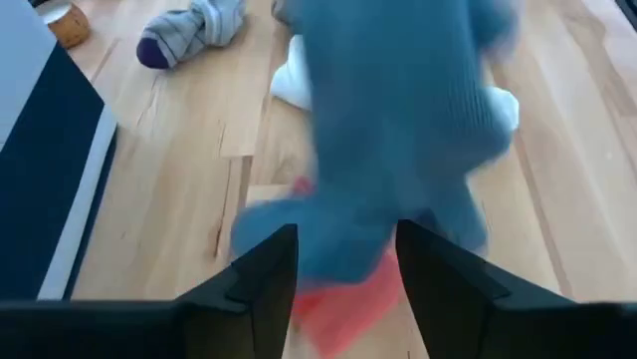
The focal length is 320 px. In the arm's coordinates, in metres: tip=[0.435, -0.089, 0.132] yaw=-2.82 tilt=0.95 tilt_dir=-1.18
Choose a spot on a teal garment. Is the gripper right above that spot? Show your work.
Teal garment: at (408, 130)
Spot straight below the gripper: (351, 251)
Gap right in the picture ≈ 0.019 m
Gap up in the picture ≈ 0.019 m
Picture right, in the arm's axes = (cos(yaw), sin(yaw)) = (cos(-2.82), sin(-2.82)) = (-0.949, -0.316)
Picture up, in the arm's axes = (-sin(yaw), cos(yaw)) = (0.316, -0.949)
Move = gap right * picture right + gap up * picture up = 0.019 * (-0.949, -0.316) + 0.019 * (0.316, -0.949) = (-0.012, -0.024) m
Target = tip + move = (0.435, -0.089) + (-0.012, -0.024) = (0.423, -0.113) m
Length of the move = sqrt((-0.012)^2 + (-0.024)^2) = 0.027 m
Lined up (within 0.02 m)? 0.027 >= 0.02, so no
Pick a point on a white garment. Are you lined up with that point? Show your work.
White garment: at (291, 80)
Spot straight below the gripper: (351, 251)
Gap right in the picture ≈ -0.046 m
Gap up in the picture ≈ 0.198 m
Picture right, in the arm's axes = (cos(yaw), sin(yaw)) = (cos(-2.82), sin(-2.82)) = (-0.949, -0.316)
Picture up, in the arm's axes = (-sin(yaw), cos(yaw)) = (0.316, -0.949)
Move = gap right * picture right + gap up * picture up = -0.046 * (-0.949, -0.316) + 0.198 * (0.316, -0.949) = (0.106, -0.173) m
Target = tip + move = (0.435, -0.089) + (0.106, -0.173) = (0.541, -0.262) m
Length of the move = sqrt(0.106^2 + (-0.173)^2) = 0.203 m
Lined up (within 0.02 m)? 0.203 >= 0.02, so no
